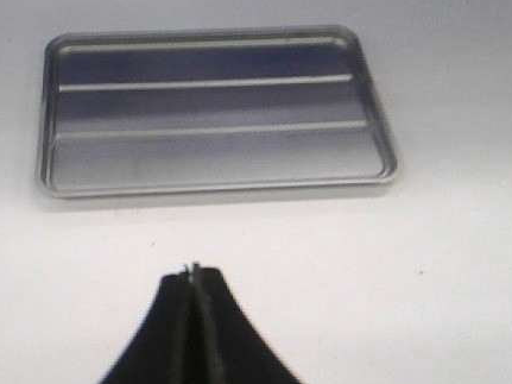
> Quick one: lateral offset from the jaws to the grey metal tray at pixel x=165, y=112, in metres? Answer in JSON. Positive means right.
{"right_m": -0.017}
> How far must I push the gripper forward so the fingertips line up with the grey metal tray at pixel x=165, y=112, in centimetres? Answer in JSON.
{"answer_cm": 29.6}
